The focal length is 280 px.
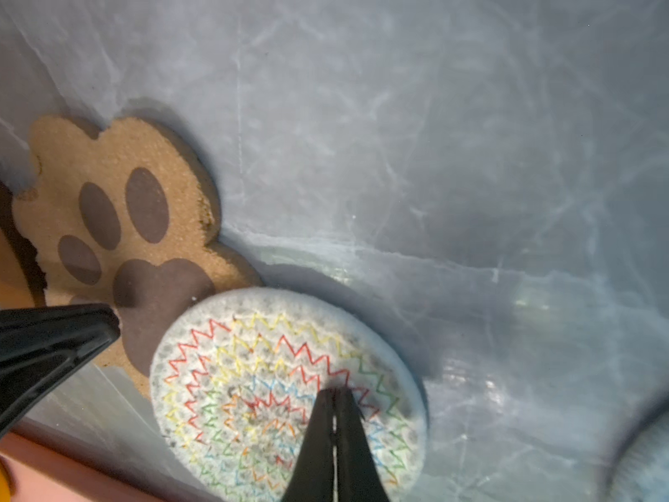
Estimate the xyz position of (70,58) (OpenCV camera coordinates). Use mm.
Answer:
(-96, -65, 102)

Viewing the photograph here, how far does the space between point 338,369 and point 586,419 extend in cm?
7.3

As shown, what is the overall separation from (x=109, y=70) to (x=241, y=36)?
54 mm

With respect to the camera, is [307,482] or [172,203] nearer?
[307,482]

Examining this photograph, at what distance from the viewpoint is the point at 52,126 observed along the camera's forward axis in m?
0.105

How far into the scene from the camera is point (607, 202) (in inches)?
2.57

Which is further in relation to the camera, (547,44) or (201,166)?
(201,166)

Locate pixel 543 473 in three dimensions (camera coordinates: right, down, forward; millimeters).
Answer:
(66, 66, 90)

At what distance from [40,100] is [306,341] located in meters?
0.137

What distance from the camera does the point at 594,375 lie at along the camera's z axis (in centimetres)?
7.6

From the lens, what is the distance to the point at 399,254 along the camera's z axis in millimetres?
84

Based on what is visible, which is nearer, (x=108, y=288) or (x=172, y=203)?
(x=172, y=203)

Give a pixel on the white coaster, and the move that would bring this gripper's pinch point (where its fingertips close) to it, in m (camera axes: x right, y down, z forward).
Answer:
(252, 356), offset (-0.029, -0.014, 0.003)

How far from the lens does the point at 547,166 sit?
6.7 centimetres

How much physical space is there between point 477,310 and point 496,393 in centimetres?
2.7

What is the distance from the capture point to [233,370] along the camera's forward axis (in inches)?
4.06

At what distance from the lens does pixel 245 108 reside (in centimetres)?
8.7

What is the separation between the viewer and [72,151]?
0.345ft
